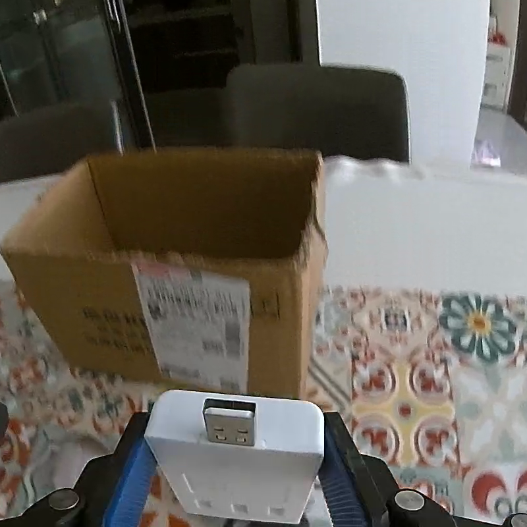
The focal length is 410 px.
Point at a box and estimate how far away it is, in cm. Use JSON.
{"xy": [180, 267], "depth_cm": 23.4}
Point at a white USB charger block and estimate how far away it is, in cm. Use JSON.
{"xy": [230, 455], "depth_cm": 11.1}
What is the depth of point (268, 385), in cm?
31.0
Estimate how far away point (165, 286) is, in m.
0.25
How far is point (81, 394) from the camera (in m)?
0.37
